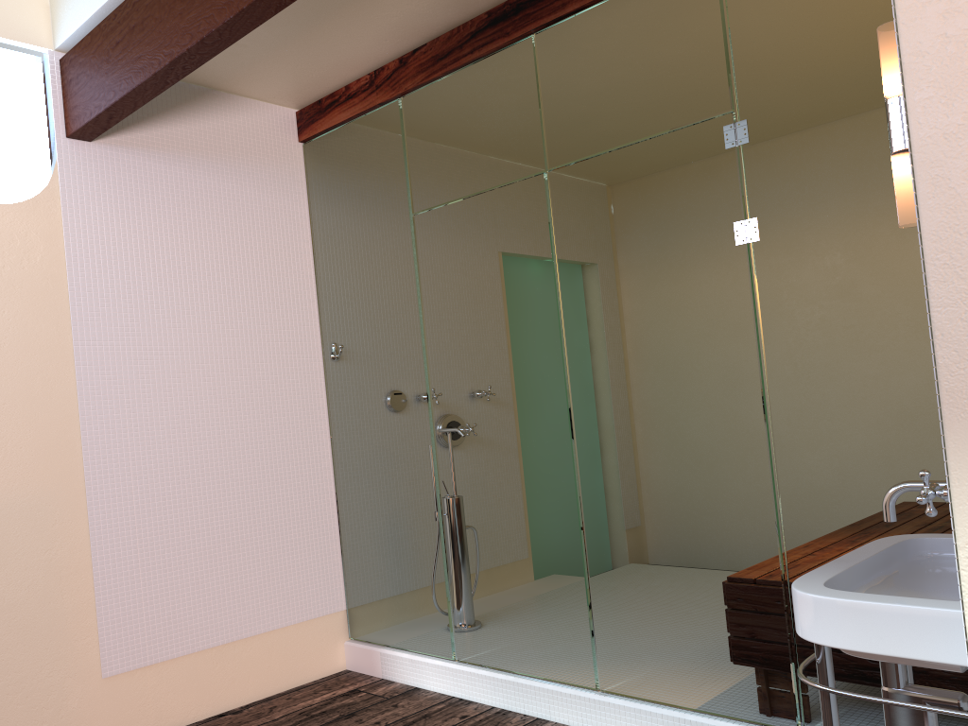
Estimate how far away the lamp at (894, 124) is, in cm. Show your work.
Endpoints: (885, 23), (907, 227)
Physical size ≈ 33.2 cm
Size in pixels = √((907 - 885)² + (227 - 23)²) = 205 px
Focal length ≈ 840 px
Distance from the camera = focal length · physical size / size in pixels = 840 · 33.2 / 205 = 136.0 cm
